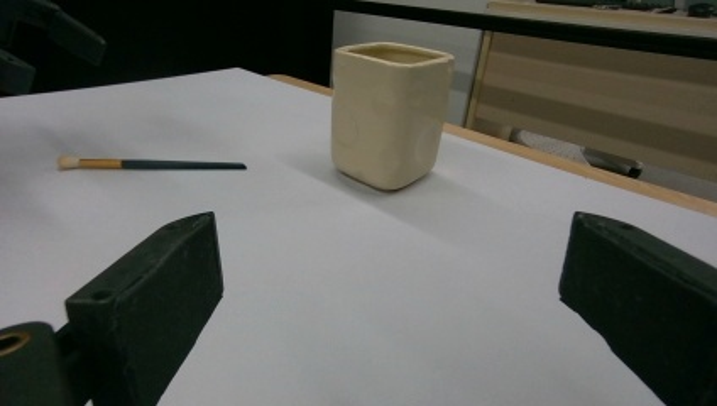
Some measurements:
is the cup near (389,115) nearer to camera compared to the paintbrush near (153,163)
yes

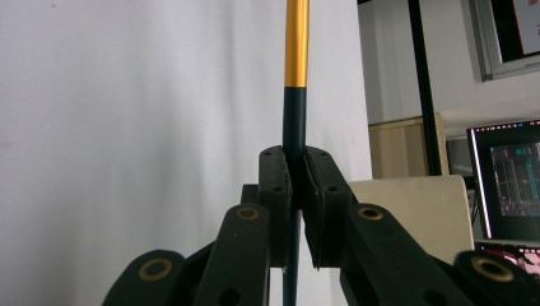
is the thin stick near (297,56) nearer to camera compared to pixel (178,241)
yes

